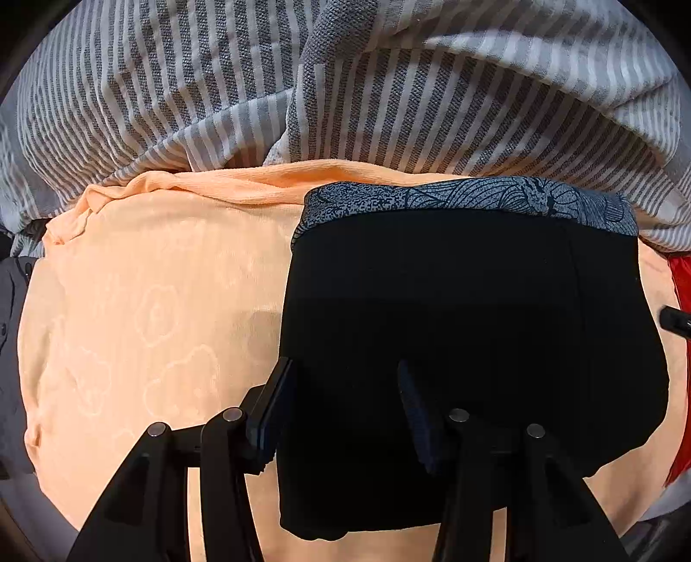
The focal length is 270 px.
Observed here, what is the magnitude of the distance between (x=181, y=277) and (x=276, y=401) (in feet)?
0.390

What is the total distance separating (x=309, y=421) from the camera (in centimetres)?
10.6

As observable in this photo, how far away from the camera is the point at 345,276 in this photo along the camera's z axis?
12.0 centimetres

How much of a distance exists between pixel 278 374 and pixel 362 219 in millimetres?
79

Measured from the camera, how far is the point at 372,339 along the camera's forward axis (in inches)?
4.38

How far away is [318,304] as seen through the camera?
120 mm

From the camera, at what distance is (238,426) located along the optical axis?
69 millimetres

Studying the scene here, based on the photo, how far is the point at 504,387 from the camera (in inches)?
3.71

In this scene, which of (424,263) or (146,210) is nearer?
(424,263)

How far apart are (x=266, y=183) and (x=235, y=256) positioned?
2.19 inches

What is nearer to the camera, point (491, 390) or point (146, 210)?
point (491, 390)

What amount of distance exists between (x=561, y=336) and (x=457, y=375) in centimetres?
5.7

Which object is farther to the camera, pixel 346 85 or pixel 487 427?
pixel 346 85

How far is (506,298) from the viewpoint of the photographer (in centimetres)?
10.4

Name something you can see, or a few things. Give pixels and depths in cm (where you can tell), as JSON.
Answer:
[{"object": "dark grey garment", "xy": [11, 324]}, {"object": "grey-blue patterned waistband", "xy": [467, 201]}, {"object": "grey-and-white striped blanket", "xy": [346, 87], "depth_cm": 12.8}, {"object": "peach cloth", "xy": [151, 311], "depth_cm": 14.8}]

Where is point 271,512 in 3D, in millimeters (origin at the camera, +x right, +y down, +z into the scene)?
(-44, 137, 121)

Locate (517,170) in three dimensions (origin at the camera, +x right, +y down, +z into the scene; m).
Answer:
(0.141, -0.098, 0.167)

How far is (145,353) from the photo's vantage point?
0.140 m
